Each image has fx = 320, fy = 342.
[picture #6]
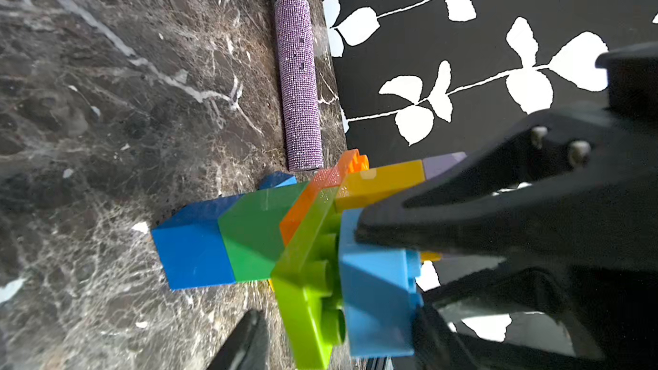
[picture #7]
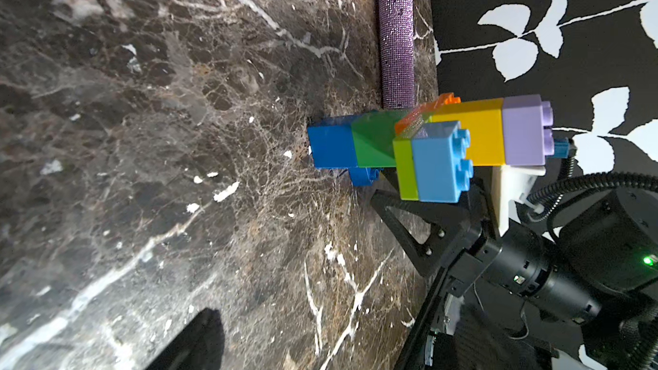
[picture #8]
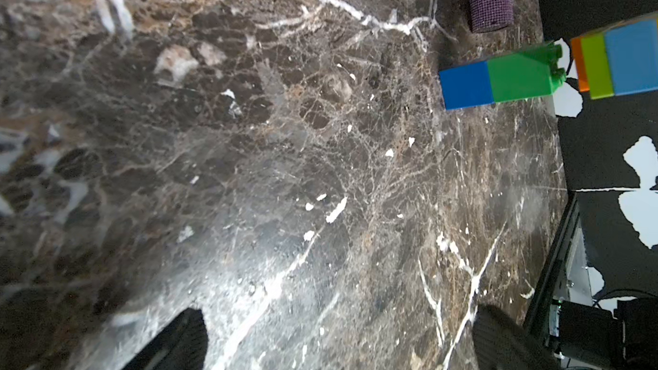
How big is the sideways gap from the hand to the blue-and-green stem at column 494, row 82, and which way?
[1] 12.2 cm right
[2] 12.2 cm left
[1]
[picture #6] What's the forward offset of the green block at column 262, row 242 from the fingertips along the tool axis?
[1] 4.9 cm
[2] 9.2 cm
[1]
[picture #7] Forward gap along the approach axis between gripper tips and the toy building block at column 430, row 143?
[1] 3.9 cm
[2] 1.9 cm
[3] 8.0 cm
[3]
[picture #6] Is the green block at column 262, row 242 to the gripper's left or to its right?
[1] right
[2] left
[2]
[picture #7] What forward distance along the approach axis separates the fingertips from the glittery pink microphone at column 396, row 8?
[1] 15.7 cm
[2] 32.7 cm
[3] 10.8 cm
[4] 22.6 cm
[2]
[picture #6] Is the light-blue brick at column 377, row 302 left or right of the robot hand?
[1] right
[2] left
[1]
